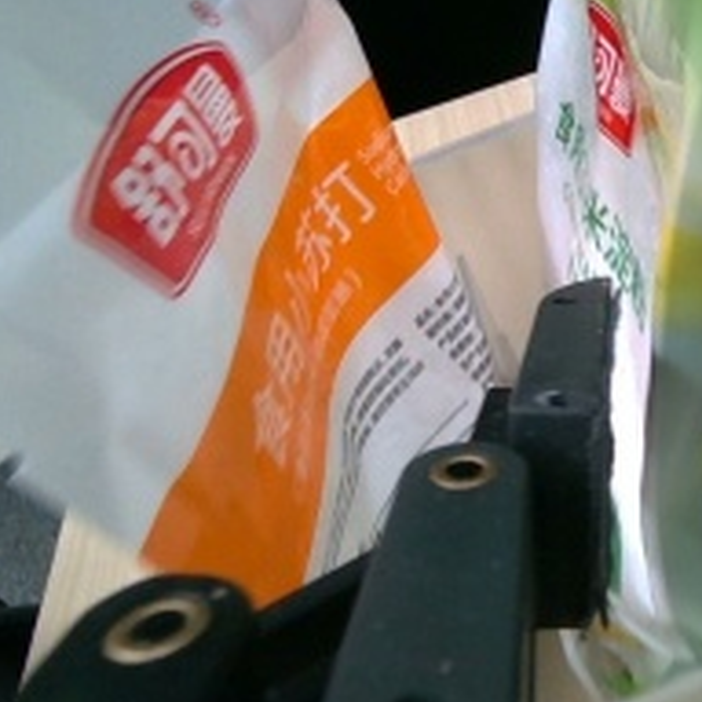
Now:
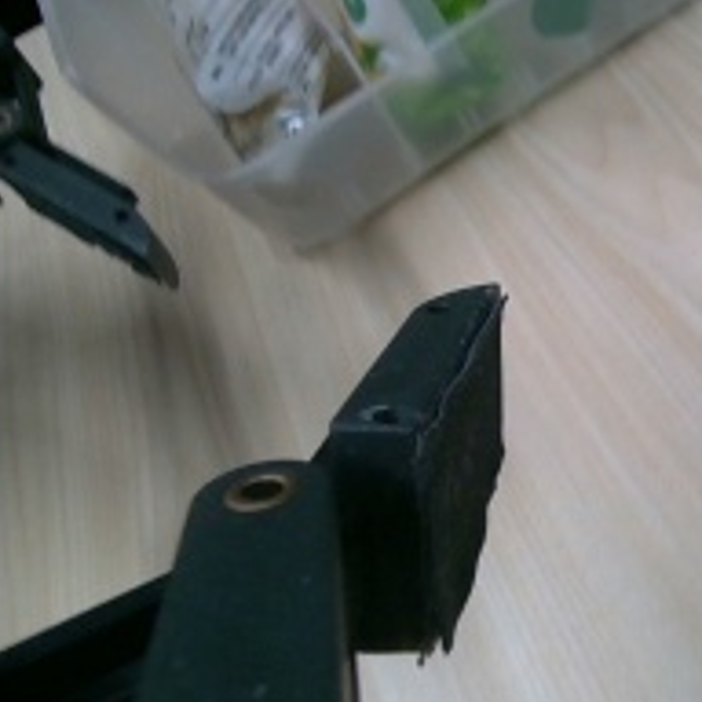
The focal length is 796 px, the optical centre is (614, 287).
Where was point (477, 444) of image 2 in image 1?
on the gripper
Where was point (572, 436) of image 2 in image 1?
out of view
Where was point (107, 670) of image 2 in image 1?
on the gripper
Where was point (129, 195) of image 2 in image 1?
moved
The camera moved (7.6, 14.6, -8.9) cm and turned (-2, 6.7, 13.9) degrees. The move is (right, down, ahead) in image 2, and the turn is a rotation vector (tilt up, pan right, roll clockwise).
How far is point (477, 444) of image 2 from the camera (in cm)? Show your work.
Match in image 1: it moves with the camera, so can't triangulate
Depth by eye ≈ 8.7 cm
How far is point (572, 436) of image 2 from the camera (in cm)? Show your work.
Match in image 1: out of view, so can't triangulate
Depth by eye ≈ 22.1 cm
